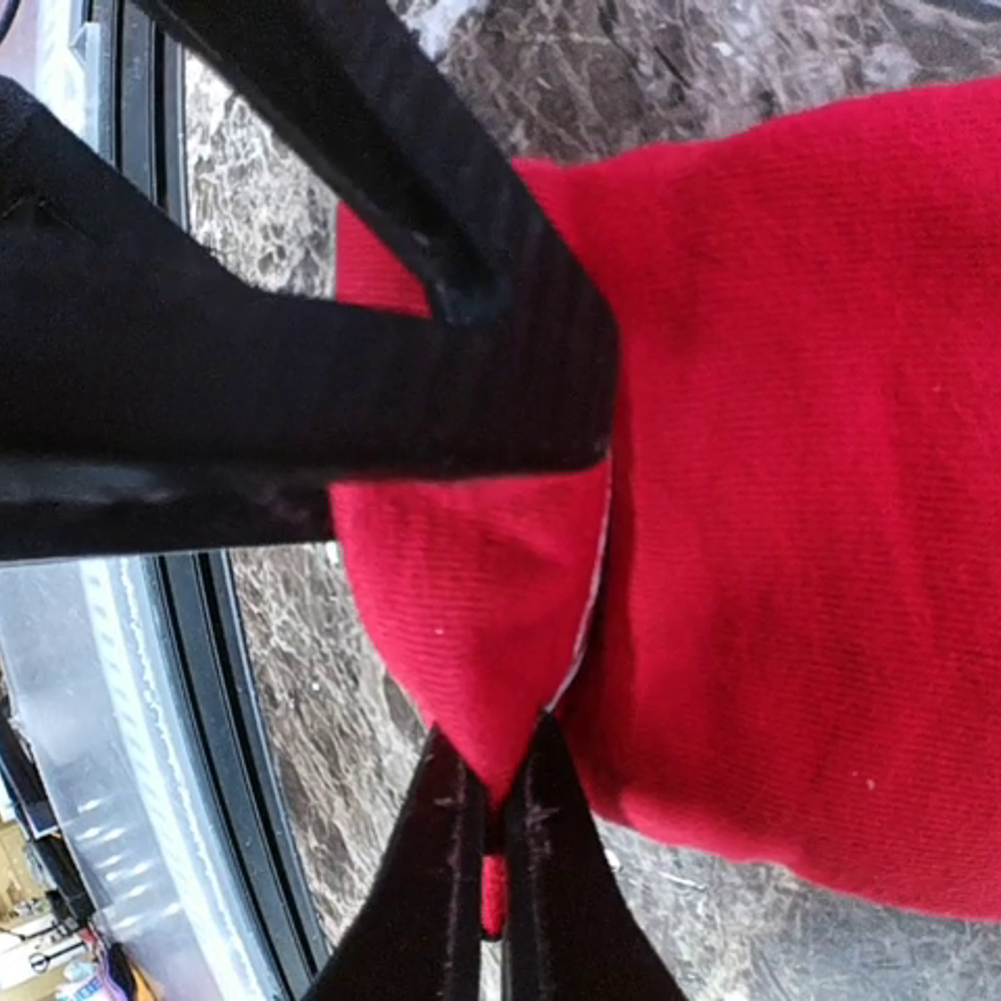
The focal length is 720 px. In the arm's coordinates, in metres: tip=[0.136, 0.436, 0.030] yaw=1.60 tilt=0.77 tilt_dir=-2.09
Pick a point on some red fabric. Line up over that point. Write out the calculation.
Red fabric: pixel (883, 662)
Going straight down, the gripper lands at: (543, 727)
Gap right in the picture ≈ 0.039 m
Gap up in the picture ≈ 0.020 m
Picture right, in the arm's axes = (cos(yaw), sin(yaw)) = (cos(1.60), sin(1.60)) = (-0.029, 1.000)
Picture up, in the arm's axes = (-sin(yaw), cos(yaw)) = (-1.000, -0.029)
Move = gap right · picture right + gap up · picture up = 0.039 · (-0.029, 1.000) + 0.020 · (-1.000, -0.029) = (-0.021, 0.038) m
New position = tip + move = (0.136, 0.436) + (-0.021, 0.038) = (0.115, 0.474) m
Length of the move = √((-0.021)² + 0.038²) = 0.043 m
Lined up before the move (within 0.02 m)? 0.043 ≥ 0.02, so no
